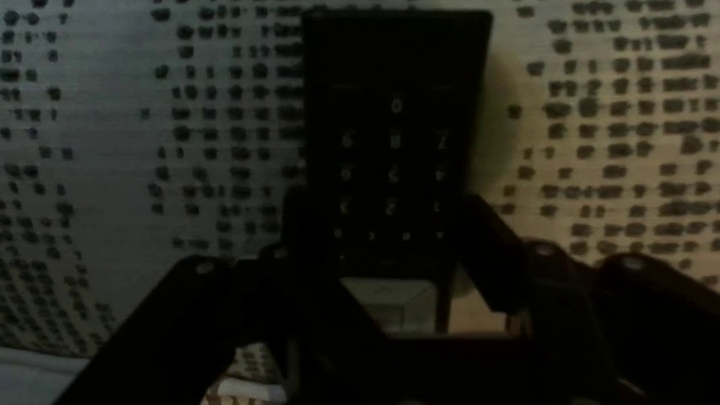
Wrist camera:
the black remote control @ 394,63_width = 5 cm.
the black remote control @ 394,63 estimated length = 8 cm.
